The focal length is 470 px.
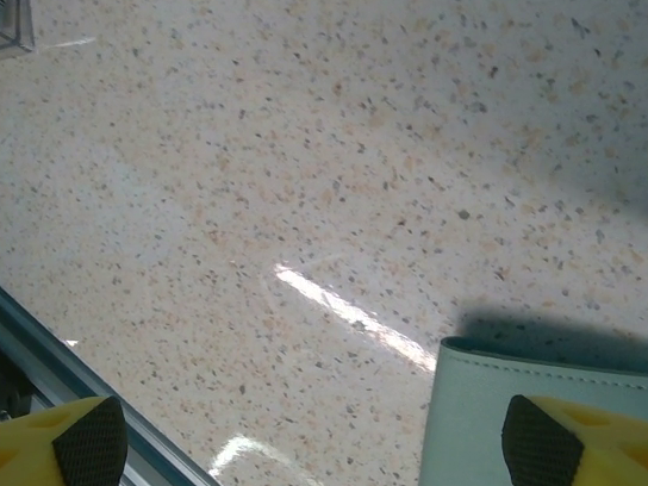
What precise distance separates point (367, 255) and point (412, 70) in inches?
2.79

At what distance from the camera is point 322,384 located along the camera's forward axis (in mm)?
208

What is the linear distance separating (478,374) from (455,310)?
0.089 feet

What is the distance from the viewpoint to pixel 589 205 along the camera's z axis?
149 mm

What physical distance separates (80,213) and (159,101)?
0.092 m

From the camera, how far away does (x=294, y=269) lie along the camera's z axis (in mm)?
205

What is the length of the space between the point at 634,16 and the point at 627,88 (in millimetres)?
20

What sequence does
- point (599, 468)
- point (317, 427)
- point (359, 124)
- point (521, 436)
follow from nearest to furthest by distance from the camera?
point (599, 468)
point (521, 436)
point (359, 124)
point (317, 427)

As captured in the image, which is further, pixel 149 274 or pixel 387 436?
pixel 149 274

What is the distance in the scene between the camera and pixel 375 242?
0.185 meters

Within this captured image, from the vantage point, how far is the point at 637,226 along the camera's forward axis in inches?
5.67

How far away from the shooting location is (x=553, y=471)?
7.7cm

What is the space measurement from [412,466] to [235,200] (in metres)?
0.138

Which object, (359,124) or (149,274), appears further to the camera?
(149,274)

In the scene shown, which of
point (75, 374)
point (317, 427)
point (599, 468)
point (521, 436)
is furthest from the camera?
point (75, 374)

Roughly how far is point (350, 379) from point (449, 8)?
5.80 inches

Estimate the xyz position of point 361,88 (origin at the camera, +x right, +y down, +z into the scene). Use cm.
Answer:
(1.4, -5.9, 17.8)

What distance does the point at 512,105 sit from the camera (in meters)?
0.155

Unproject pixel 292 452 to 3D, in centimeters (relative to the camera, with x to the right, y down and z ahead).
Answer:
(-1.5, 10.1, 22.2)

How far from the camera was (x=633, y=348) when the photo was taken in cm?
15.0

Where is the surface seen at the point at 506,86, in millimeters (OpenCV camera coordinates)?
(60, -51, 155)

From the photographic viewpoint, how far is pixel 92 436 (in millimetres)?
79

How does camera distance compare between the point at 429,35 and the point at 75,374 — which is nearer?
the point at 429,35
